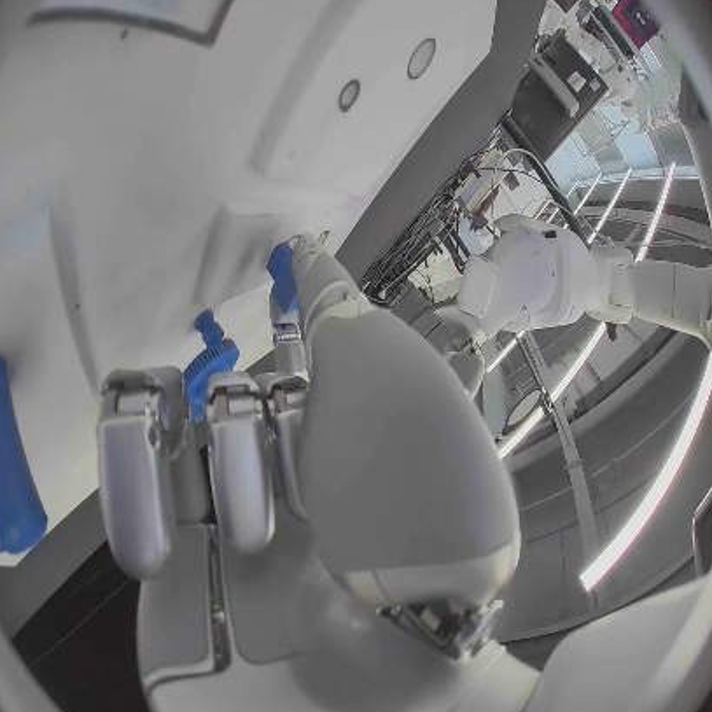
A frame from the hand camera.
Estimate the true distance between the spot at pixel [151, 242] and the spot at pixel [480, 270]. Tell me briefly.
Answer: ~9.7 inches
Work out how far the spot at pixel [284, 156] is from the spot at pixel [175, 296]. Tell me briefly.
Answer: That's roughly 3.0 inches.
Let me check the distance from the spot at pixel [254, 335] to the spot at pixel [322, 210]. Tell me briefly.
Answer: That's roughly 5.4 inches.
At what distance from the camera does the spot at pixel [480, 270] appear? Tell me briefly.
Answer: Its depth is about 8.2 inches.
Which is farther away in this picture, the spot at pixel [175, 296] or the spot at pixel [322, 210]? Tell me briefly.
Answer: The spot at pixel [322, 210] sits farther back.
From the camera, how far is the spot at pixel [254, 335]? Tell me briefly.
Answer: About 9.2 inches from the camera.
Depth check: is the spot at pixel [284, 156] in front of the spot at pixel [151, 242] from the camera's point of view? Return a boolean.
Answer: false
